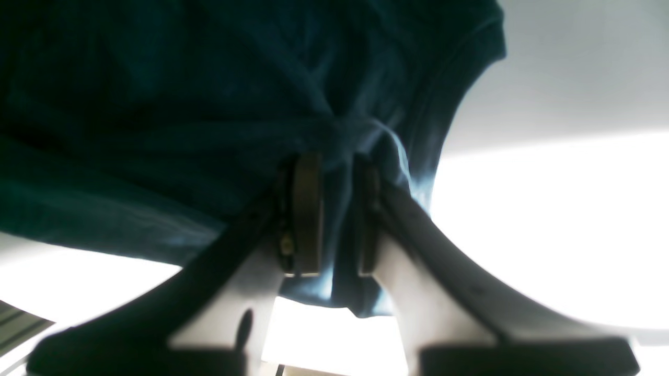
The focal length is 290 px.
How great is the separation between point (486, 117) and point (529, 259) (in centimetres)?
10.0

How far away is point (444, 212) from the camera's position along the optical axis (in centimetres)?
19.1

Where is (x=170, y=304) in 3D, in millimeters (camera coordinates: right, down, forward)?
(-30, 21, 53)

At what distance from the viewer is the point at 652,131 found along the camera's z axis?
0.188m

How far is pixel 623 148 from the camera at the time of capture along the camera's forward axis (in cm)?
18.8

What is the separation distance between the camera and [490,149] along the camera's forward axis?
188 millimetres

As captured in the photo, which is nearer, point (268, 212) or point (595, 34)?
point (268, 212)

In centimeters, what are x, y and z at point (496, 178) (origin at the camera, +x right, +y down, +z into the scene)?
(10.7, -0.6, 19.0)

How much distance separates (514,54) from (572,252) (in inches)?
5.46

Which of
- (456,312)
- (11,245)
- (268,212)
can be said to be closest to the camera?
(456,312)

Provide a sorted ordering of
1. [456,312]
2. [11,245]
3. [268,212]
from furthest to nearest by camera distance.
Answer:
[11,245] → [268,212] → [456,312]

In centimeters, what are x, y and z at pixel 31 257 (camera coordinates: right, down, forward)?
(-19.9, 4.5, 18.4)

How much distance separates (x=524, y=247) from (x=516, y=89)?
0.105m

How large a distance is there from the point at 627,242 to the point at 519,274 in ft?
0.258

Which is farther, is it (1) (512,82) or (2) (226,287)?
(1) (512,82)

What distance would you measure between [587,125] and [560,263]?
94 millimetres

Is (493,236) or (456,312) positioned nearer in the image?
(456,312)

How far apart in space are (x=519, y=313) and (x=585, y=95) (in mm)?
207

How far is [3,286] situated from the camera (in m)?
0.187

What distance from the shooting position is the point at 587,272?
0.638 ft

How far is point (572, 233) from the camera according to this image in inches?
7.57

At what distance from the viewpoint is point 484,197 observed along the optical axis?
19.1 cm

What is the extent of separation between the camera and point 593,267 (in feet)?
0.637
